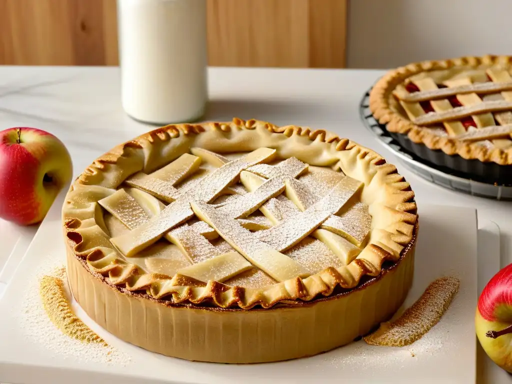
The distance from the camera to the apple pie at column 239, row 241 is 73 centimetres.
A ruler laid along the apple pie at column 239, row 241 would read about 24 centimetres.
